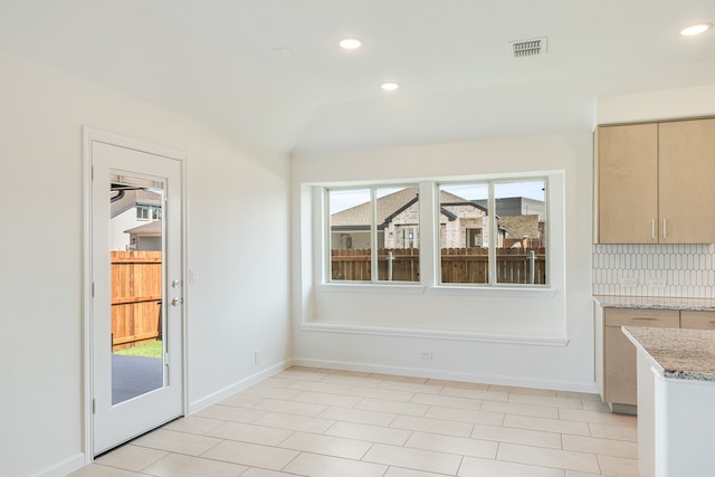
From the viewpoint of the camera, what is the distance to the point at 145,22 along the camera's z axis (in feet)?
9.34

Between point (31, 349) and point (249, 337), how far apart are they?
2180mm

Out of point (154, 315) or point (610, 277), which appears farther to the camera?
point (610, 277)

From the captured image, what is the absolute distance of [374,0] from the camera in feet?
8.75

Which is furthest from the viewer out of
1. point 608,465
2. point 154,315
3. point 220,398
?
point 220,398

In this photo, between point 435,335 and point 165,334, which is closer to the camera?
point 165,334

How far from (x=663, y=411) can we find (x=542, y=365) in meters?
3.03

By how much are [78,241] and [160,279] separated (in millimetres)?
763

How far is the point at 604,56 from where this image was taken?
136 inches

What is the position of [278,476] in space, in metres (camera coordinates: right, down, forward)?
(-0.47, 1.41, 3.01)

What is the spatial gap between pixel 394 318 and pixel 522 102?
2.57 metres

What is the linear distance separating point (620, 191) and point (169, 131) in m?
3.68

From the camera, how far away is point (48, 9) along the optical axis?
2580 millimetres

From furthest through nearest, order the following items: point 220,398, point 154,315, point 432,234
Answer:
point 432,234 > point 220,398 > point 154,315

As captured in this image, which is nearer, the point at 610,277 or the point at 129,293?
the point at 129,293

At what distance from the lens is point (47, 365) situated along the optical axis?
299cm

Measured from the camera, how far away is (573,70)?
3.78 metres

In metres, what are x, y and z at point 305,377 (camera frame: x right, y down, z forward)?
(-0.53, 1.42, 5.21)

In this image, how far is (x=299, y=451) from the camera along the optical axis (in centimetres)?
337

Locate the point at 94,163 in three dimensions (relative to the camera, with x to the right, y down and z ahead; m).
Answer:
(-1.70, -0.48, 3.29)

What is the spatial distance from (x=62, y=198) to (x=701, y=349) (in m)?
3.43

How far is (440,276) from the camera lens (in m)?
5.54

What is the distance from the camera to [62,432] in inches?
120
